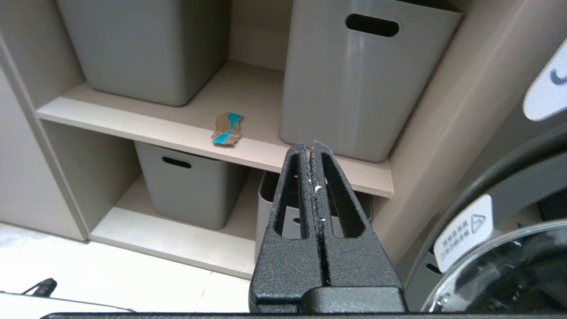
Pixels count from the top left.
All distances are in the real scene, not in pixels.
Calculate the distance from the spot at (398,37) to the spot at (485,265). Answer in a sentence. Going straight from the spot at (398,37) to the spot at (485,265) covers 12.5 inches.
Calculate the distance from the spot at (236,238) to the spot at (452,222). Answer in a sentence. Going straight from the spot at (236,238) to the spot at (452,222) covers 27.3 inches.
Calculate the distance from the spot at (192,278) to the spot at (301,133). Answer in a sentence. Going straight from the spot at (192,278) to the spot at (301,133) covers 21.8 inches.
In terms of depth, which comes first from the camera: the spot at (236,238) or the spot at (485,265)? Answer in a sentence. When the spot at (236,238) and the spot at (485,265) are compared by distance to the camera, the closer is the spot at (485,265).
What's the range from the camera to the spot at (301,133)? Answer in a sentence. The spot at (301,133) appears at a camera distance of 22.7 inches.
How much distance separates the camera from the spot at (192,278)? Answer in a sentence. The spot at (192,278) is at a depth of 32.4 inches.
